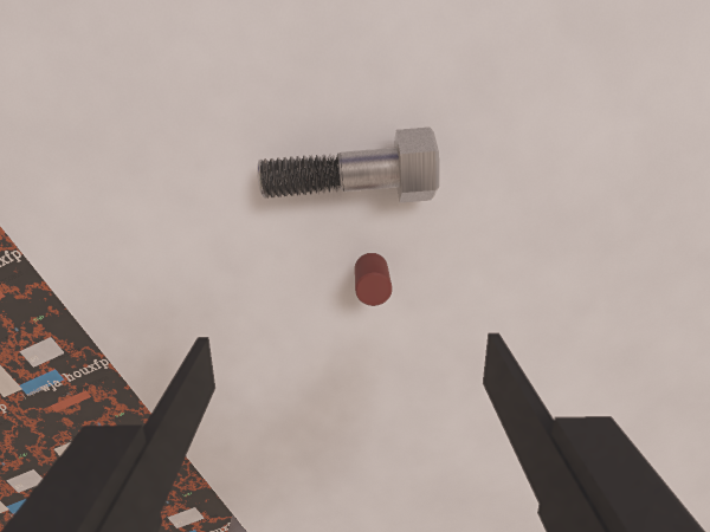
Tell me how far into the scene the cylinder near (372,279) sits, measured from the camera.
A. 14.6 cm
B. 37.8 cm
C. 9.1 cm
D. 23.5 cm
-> D
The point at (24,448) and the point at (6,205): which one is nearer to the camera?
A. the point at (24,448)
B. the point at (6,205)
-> B
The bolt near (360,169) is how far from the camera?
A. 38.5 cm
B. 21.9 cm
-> B
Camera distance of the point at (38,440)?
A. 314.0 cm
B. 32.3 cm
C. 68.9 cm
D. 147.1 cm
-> D
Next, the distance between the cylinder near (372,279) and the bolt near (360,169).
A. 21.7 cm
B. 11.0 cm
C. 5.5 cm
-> C
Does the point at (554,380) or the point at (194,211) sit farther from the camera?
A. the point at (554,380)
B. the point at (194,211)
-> A
